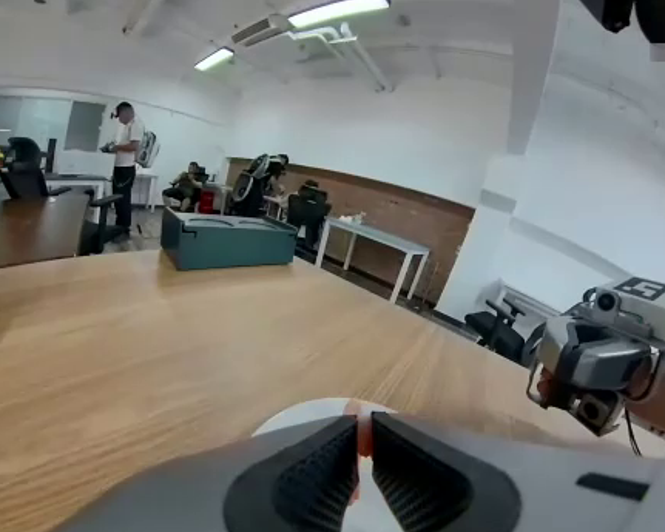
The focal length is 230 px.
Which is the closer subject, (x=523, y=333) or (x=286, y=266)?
(x=286, y=266)

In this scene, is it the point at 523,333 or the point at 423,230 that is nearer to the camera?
the point at 523,333

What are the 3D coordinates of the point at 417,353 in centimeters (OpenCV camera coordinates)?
(11.6, 12.0, 29.2)

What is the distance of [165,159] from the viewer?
14.154ft

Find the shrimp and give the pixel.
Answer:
(363,435)

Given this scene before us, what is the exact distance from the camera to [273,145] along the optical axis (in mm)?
4386

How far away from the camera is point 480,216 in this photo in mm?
2371

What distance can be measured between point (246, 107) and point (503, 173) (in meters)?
5.363

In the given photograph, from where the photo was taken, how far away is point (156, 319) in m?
0.221

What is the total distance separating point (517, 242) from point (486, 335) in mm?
1525

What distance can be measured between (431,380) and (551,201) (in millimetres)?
2950

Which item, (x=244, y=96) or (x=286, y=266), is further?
(x=244, y=96)

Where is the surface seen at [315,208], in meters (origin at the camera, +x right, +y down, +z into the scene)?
(-0.203, -0.674, 2.763)

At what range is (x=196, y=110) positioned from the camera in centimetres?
437.3

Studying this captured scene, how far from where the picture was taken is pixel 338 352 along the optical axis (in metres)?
0.256

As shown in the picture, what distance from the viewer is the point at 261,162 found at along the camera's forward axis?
335.2 cm

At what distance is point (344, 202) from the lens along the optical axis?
365.2 cm

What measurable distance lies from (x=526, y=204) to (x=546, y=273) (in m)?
0.828
